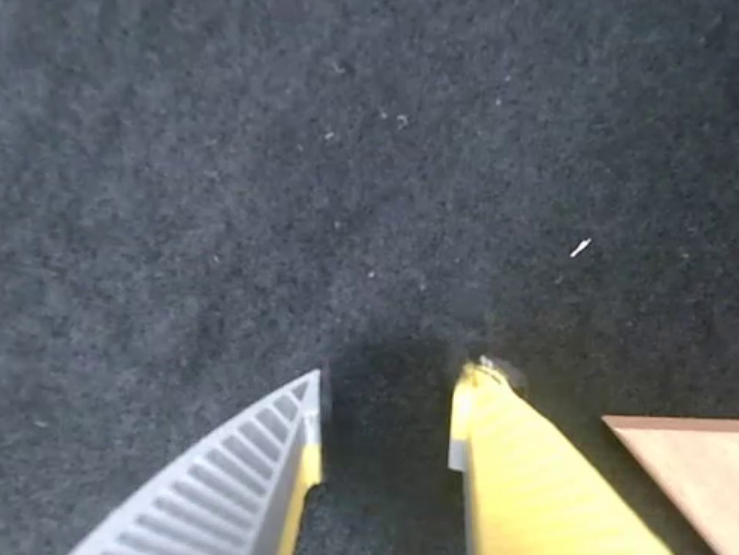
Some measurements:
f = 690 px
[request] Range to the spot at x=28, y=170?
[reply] About 11.9 cm
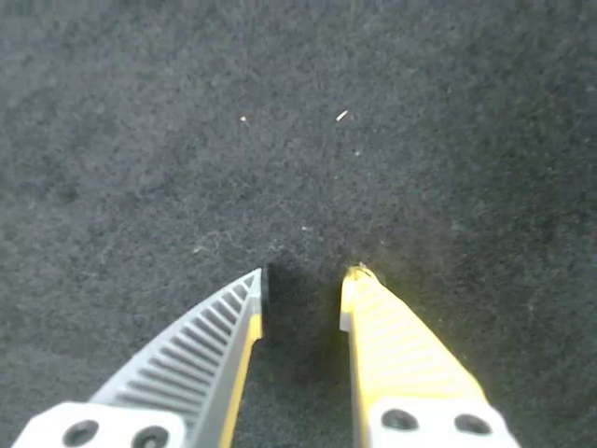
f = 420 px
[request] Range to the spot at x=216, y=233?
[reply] About 11.3 cm
